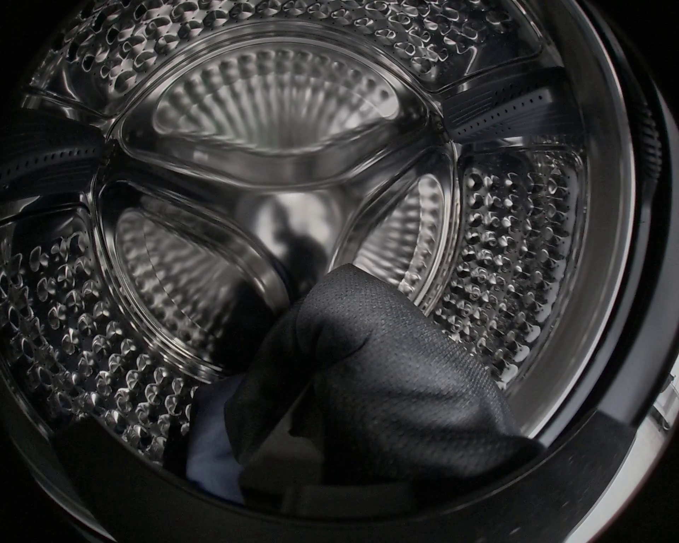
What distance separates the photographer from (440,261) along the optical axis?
0.29m

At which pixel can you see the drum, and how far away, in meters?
[283, 142], 0.146 meters

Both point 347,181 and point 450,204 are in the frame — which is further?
point 450,204

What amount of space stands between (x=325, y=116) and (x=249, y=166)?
9.1cm

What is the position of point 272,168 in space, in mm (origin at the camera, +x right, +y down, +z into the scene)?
(-62, -94, 152)

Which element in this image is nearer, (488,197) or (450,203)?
(488,197)

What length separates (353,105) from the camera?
160mm

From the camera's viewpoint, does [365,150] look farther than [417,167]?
No

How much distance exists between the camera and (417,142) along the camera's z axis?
0.20 m

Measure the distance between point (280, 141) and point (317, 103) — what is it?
58mm

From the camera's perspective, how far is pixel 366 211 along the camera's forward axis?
19.0 cm

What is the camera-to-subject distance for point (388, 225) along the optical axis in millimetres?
216

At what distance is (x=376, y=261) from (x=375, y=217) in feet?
0.18

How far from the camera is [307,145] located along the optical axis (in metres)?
0.15

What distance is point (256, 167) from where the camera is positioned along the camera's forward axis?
0.487ft

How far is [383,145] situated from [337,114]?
63 millimetres

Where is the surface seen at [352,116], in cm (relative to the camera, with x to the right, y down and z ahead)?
(1.4, -16.6, 16.3)

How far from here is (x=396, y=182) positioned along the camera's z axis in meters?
0.20

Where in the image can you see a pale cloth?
(208, 441)
